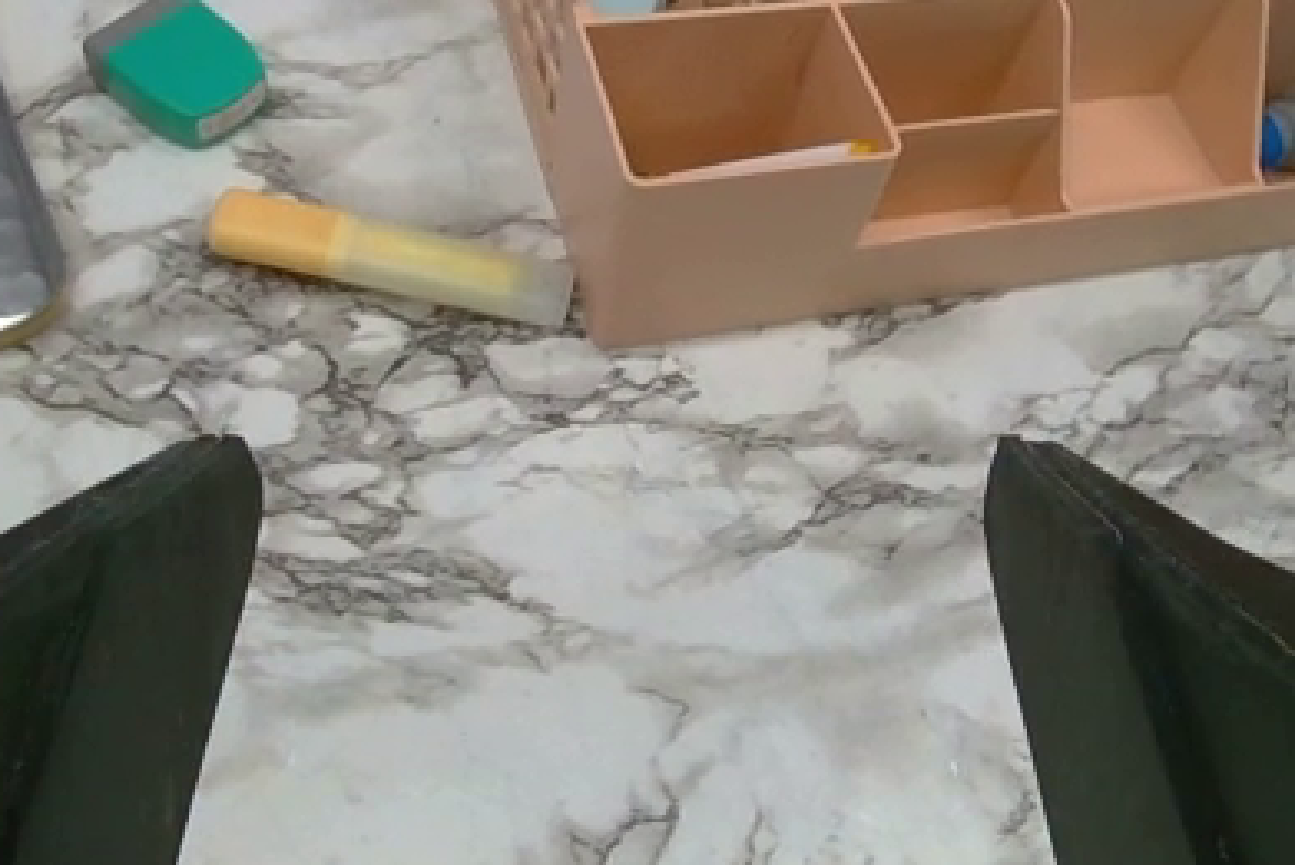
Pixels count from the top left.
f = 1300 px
What gripper opening do I need for the green eraser, in cm? A rough figure will do.
6 cm
Can you tell how far the green eraser is from the camera, in cm? A rough figure will do.
44 cm
Depth reading at the peach organizer, in cm? A rough figure will do.
44 cm
